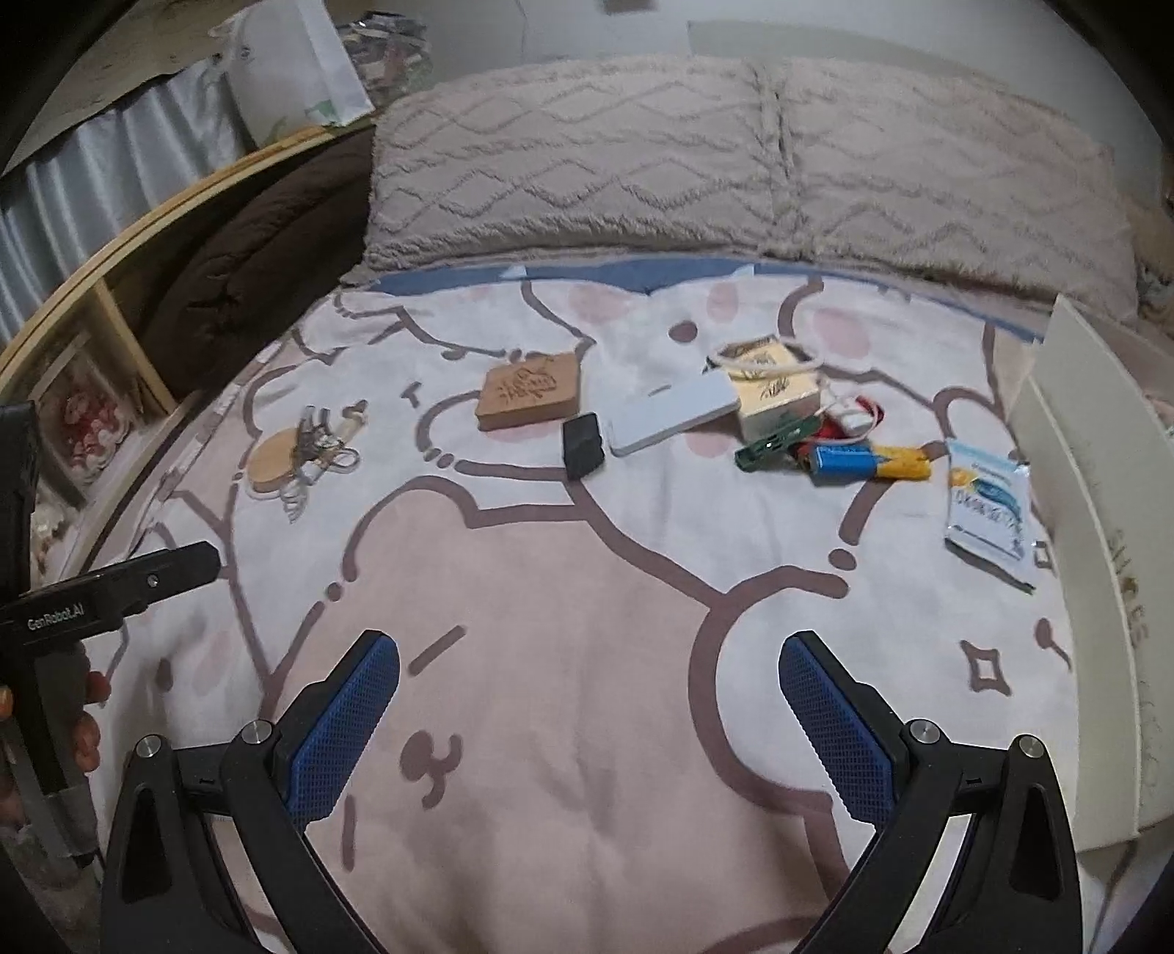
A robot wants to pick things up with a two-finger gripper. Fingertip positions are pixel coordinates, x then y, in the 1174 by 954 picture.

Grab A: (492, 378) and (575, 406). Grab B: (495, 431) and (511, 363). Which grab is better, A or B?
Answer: B

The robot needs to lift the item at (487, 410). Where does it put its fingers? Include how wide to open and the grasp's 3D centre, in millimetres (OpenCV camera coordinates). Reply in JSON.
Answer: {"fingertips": [[473, 398], [590, 383]], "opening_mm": 90, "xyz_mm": [-45, -85, 327]}

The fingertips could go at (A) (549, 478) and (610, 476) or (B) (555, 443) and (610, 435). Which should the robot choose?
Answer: B

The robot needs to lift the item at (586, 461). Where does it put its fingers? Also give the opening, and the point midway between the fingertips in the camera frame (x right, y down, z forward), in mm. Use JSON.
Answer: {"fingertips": [[546, 459], [620, 445]], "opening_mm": 45, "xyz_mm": [-5, -32, 273]}

